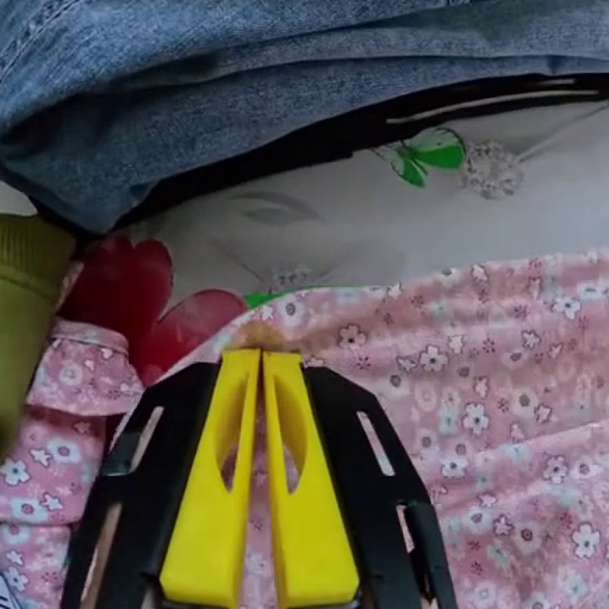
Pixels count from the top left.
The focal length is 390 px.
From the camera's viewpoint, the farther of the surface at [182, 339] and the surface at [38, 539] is the surface at [182, 339].
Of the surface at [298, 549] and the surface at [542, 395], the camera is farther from the surface at [542, 395].
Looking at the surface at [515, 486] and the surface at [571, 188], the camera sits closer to the surface at [515, 486].
